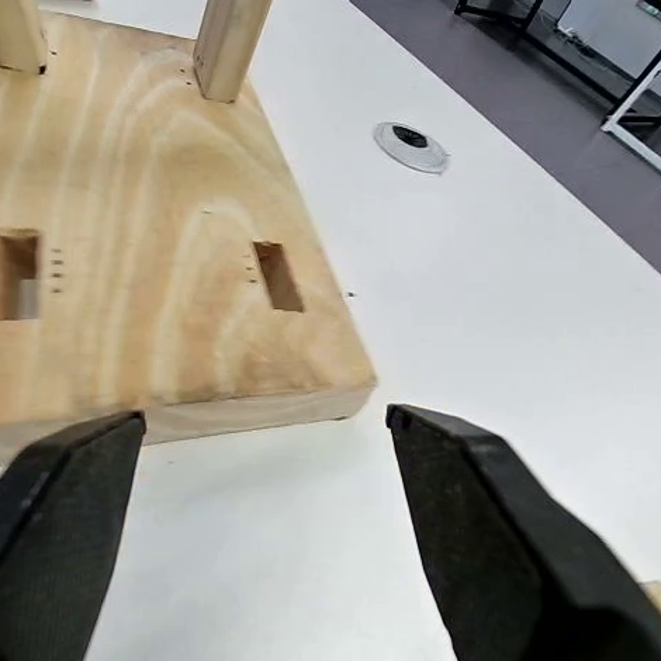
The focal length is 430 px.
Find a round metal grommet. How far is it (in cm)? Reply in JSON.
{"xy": [408, 146], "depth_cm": 35.1}
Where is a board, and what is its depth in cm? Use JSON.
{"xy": [124, 259], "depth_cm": 15.3}
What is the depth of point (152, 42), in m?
0.234
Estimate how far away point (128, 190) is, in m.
0.171
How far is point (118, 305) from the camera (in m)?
0.143
